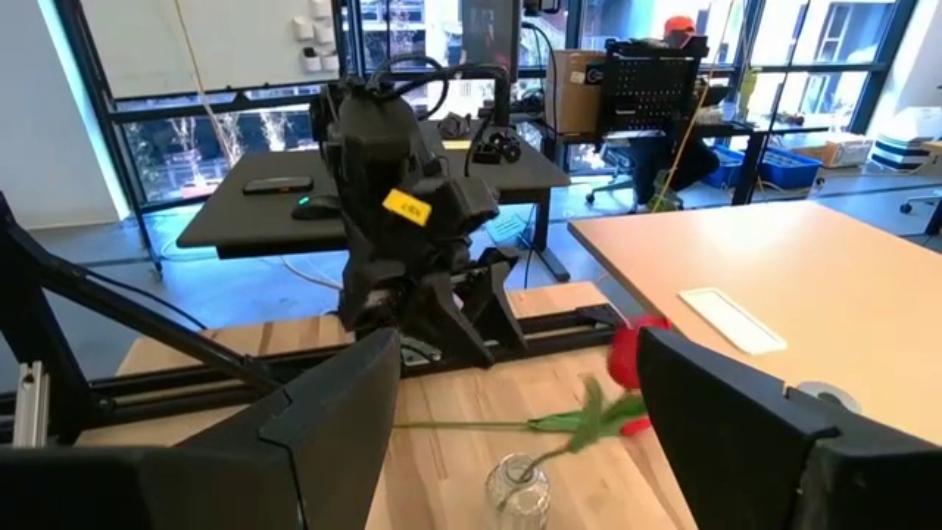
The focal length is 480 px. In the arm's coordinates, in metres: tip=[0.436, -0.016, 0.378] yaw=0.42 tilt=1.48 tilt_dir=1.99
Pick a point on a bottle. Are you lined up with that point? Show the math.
Bottle: at (518, 486)
Where the gripper would land if it went straight down: below the image
Gap right in the image ≈ 0.026 m
Gap up in the image ≈ 0.199 m
Image right, in the arm's axes = (cos(yaw), sin(yaw)) = (cos(0.42), sin(0.42)) = (0.913, 0.408)
Image up, in the arm's axes = (-sin(yaw), cos(yaw)) = (-0.408, 0.913)
Move = gap right × image right + gap up × image up = 0.026 × (0.913, 0.408) + 0.199 × (-0.408, 0.913) = (-0.057, 0.192) m
Goal = tip + move = (0.436, -0.016) + (-0.057, 0.192) = (0.379, 0.176) m
Distance to move = √((-0.057)² + 0.192²) = 0.200 m
Lined up (within 0.02 m)? 0.200 ≥ 0.02, so no
